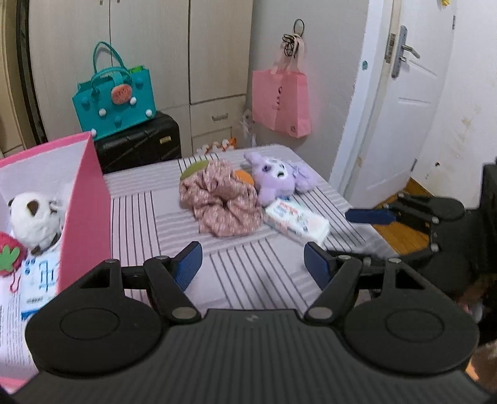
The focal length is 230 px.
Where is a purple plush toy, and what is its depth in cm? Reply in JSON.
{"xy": [276, 178], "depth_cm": 32.3}
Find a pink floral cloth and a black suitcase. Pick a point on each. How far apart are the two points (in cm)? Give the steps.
Pink floral cloth: pixel (223, 202), depth ≈ 29.9 cm
Black suitcase: pixel (151, 142), depth ≈ 80.3 cm
Difference across the image ≈ 39.3 cm
Depth difference = 80.3 - 29.9 = 50.4 cm
Distance = √(difference across the image² + depth difference²) = √(39.3² + 50.4²) = 63.9 cm
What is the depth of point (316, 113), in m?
0.865
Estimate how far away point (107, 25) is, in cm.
58.8
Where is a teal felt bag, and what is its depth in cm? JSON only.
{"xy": [116, 100], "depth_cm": 64.8}
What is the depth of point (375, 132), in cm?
83.5
